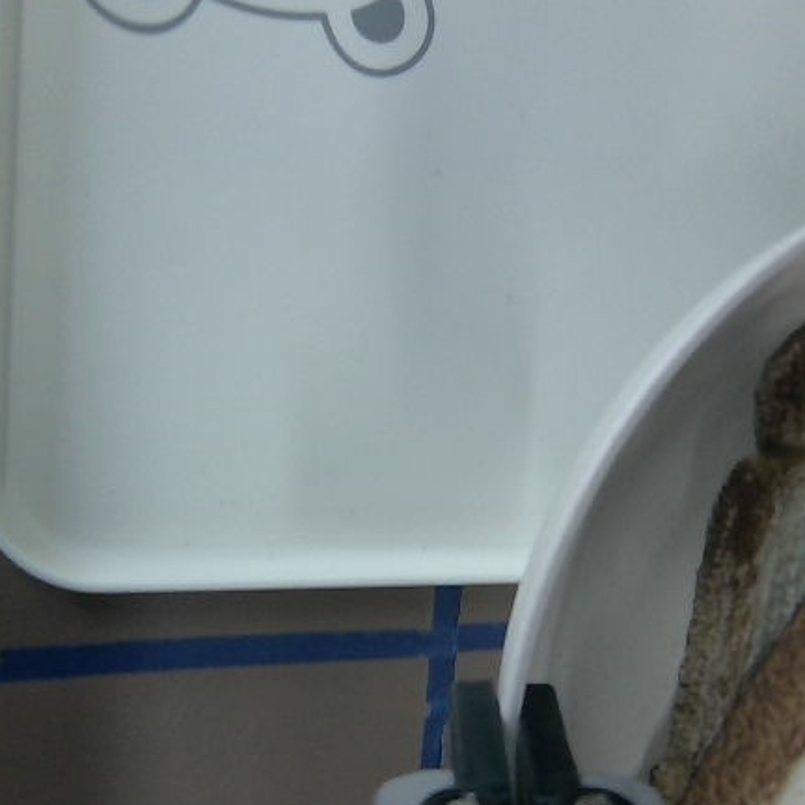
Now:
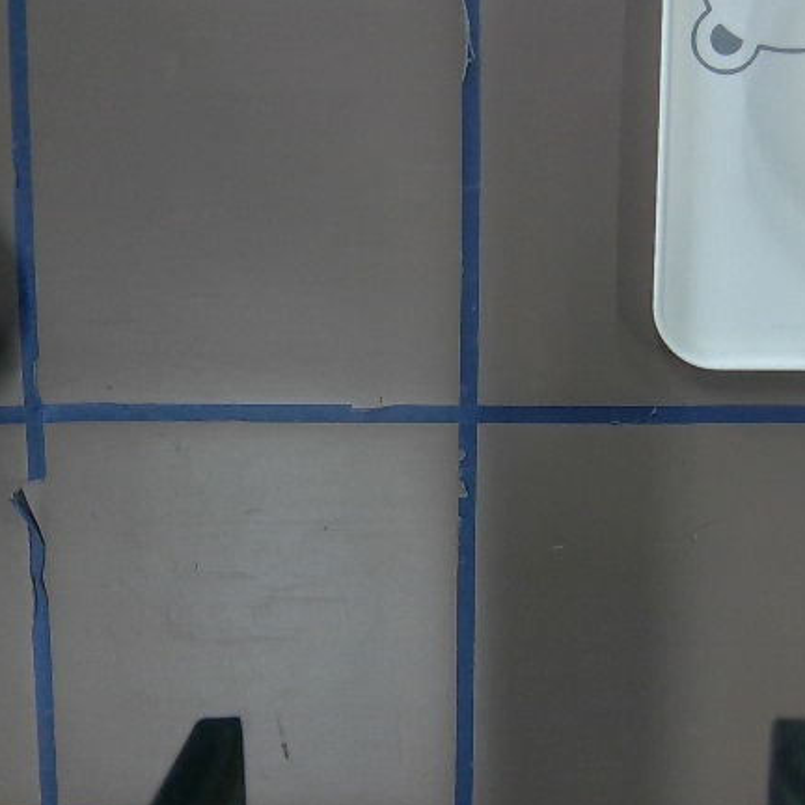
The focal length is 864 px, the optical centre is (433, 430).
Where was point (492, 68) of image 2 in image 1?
out of view
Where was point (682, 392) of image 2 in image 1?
[51, 625]
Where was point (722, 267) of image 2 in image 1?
[126, 397]
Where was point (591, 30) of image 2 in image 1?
out of view
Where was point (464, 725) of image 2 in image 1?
out of view
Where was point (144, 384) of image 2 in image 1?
out of view
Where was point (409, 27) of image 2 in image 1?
out of view
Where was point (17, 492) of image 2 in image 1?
out of view
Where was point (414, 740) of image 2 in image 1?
out of view
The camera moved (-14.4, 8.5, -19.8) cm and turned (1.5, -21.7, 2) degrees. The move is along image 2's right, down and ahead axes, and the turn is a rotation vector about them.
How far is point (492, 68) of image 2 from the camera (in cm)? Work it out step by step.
Same point in image 1: out of view, so can't triangulate
Estimated depth ≈ 45.6 cm
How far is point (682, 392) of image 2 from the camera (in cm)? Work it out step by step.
Same point in image 1: (51, 625)
Lens distortion: small
With the camera's turn undone = (51, 625) rotated by (-1.5, 21.7, -2) degrees = (406, 638)
Parallax in x = 406 − 682 = -276 px
Pixels from centre = 406 − 433 = -27 px
Depth = (focal length × move right − pixels from centre × move ahead) / parallax = (864 × (-14.4) − (-27) × (-19.8)) / (-276) = (-12441.6 − 534.6) / (-276) = -12976.2 / (-276) = 47.0 cm
